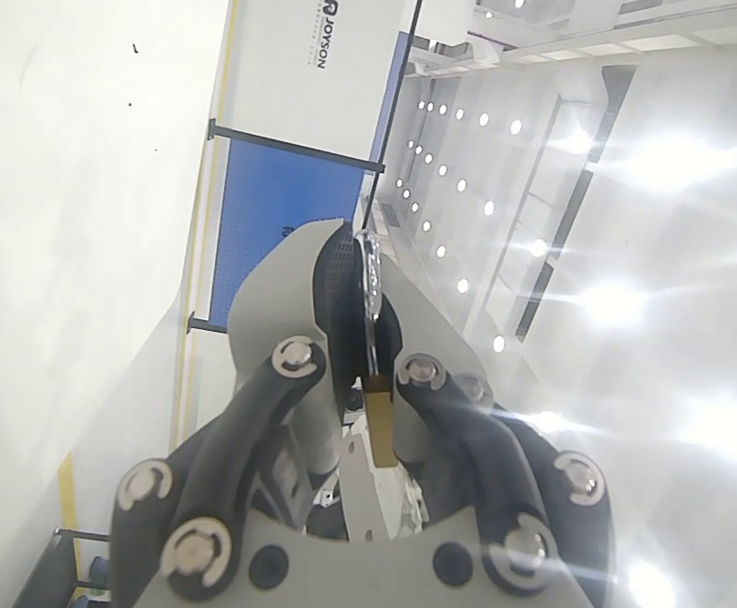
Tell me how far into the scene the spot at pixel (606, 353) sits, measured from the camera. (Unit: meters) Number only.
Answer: 4.50
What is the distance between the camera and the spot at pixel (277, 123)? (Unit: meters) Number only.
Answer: 2.83
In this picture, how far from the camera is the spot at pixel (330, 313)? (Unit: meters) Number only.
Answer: 0.11
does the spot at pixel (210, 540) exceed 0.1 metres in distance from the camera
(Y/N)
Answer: N
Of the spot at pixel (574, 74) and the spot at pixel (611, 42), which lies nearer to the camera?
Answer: spot at pixel (611, 42)
